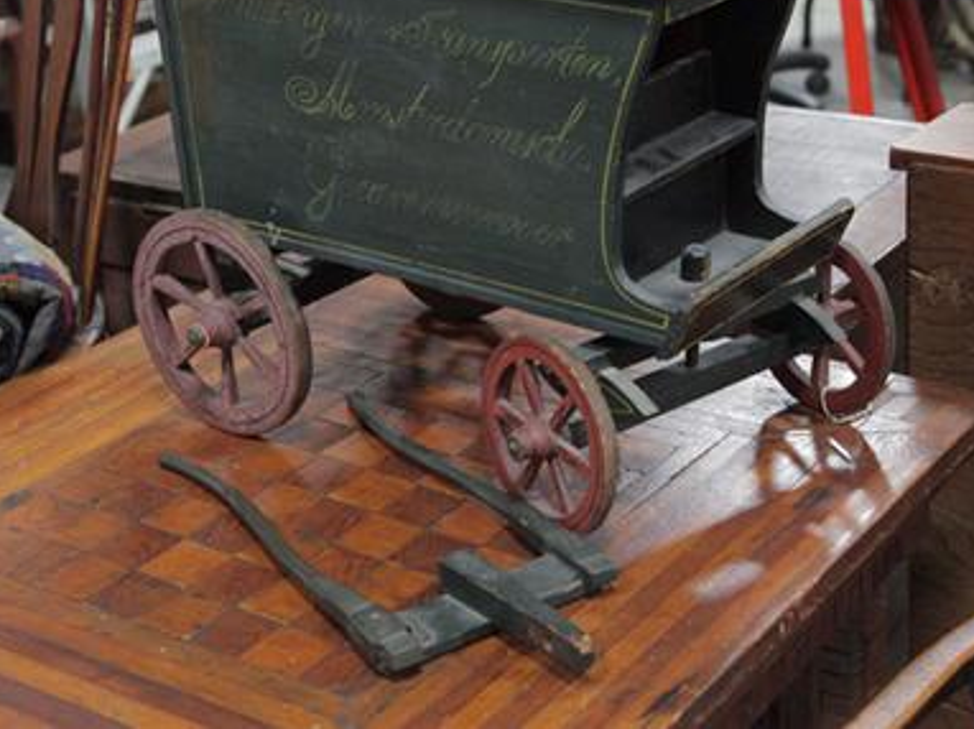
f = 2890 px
Is the wagon side panel farther from the camera than the chair back slat at (x=113, y=87), or is it the other way around? Answer: chair back slat
